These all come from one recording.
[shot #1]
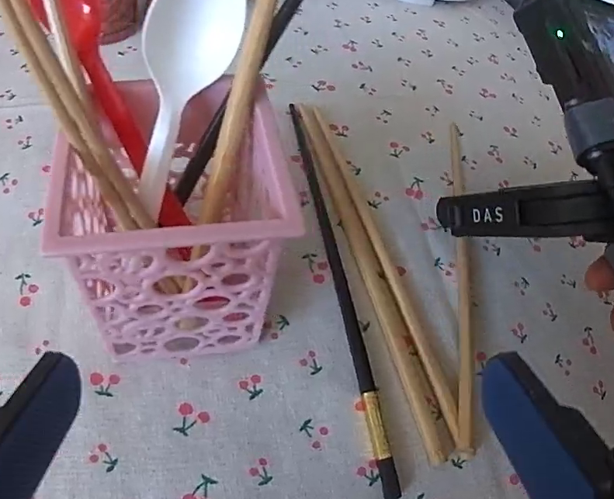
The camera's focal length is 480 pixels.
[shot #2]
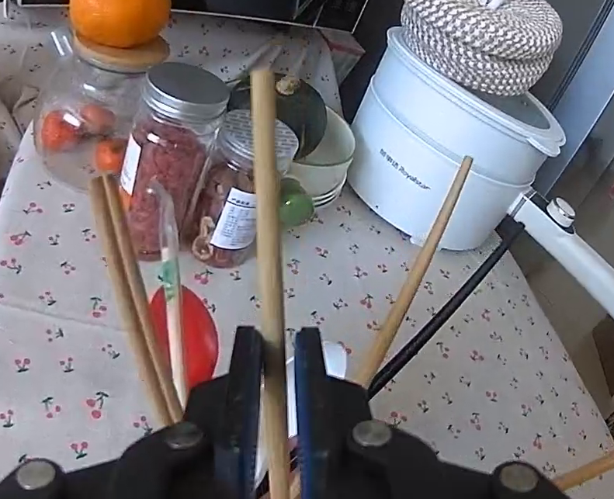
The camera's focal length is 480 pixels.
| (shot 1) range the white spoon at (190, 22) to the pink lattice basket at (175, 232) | 80 mm |
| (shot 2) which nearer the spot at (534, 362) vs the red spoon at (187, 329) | the red spoon at (187, 329) |
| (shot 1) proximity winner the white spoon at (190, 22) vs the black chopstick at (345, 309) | the white spoon |
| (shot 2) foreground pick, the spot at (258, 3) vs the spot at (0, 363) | the spot at (0, 363) |
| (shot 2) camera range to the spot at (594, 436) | 407 mm |
